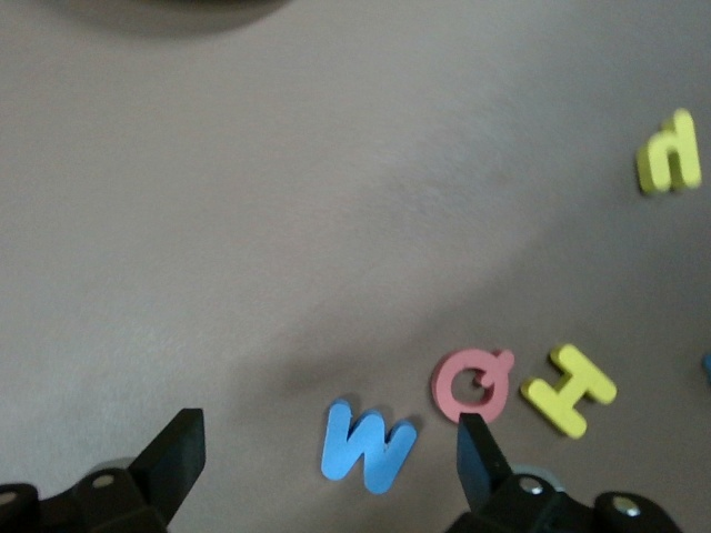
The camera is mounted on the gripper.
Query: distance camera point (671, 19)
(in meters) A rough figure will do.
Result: 0.20 meters
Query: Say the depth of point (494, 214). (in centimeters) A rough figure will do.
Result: 20 centimeters
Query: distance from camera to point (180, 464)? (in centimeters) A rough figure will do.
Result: 13 centimeters
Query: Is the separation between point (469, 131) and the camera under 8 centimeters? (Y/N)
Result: N
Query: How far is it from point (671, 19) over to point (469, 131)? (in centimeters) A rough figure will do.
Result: 11 centimeters
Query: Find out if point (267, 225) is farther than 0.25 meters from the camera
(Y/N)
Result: N
